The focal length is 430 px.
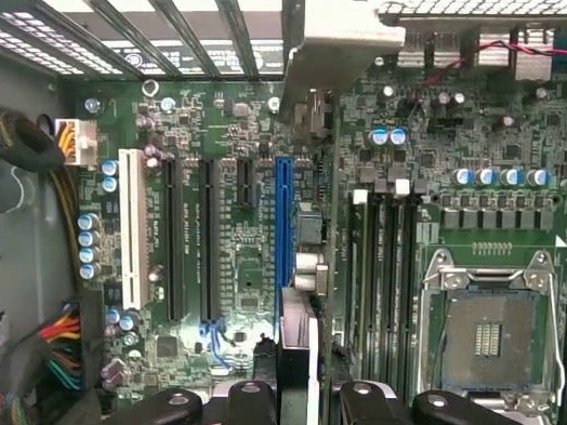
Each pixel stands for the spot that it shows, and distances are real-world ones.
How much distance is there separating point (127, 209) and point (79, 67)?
0.240 feet

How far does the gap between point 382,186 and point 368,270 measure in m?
0.049

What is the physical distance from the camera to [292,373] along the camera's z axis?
123 millimetres

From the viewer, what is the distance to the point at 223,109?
232mm

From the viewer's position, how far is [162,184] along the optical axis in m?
0.232

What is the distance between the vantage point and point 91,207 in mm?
236

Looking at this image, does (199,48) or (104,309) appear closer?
(199,48)

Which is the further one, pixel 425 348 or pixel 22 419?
pixel 425 348

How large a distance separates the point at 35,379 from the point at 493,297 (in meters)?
0.236

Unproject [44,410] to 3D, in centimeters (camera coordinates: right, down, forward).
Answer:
(-11.3, 9.3, 19.5)

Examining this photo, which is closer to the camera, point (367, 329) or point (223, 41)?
point (223, 41)

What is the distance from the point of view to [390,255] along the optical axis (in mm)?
233

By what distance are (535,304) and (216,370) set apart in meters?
0.183

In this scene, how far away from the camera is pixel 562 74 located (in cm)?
22.9

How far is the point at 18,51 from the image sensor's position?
176 millimetres

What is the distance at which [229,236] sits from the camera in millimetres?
237

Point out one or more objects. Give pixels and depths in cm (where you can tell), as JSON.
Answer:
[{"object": "motherboard", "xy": [247, 274], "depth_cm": 23.8}, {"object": "gpu", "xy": [299, 328]}]

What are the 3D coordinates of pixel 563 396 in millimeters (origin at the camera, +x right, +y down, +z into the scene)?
(159, 104, 238)
